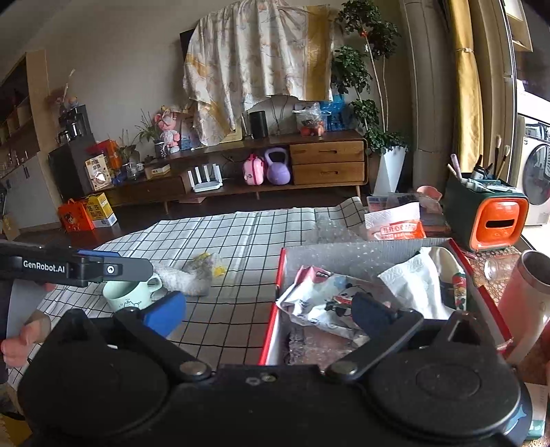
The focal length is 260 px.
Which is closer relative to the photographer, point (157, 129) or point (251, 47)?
point (251, 47)

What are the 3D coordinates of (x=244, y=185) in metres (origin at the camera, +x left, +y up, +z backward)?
(0.197, 0.372, -1.923)

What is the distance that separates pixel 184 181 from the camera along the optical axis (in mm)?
1902

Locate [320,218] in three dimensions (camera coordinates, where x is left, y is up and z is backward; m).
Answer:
(-0.133, 0.042, -0.664)

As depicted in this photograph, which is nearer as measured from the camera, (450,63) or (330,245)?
(330,245)

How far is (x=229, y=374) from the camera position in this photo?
5.5cm

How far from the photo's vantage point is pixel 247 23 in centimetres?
140.4

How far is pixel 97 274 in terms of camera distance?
0.157m

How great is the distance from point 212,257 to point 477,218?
1.800 feet

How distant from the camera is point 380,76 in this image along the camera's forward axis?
4.655 ft

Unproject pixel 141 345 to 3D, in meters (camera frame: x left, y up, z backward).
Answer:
(0.040, -0.034, -0.067)

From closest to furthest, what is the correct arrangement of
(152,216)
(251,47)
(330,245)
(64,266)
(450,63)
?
(64,266)
(330,245)
(450,63)
(251,47)
(152,216)

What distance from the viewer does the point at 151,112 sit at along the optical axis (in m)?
1.928

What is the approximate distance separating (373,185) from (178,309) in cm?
184.9

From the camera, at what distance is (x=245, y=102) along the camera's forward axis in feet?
5.498

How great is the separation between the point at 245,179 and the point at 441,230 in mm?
1486

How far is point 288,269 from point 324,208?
0.362 metres

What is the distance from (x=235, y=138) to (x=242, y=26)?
921 mm

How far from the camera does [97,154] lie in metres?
2.059

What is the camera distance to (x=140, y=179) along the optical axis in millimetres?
1972

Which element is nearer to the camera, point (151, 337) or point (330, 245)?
point (151, 337)

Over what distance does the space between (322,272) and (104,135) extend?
2716 millimetres

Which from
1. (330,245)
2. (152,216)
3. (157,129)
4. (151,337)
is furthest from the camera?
(152,216)
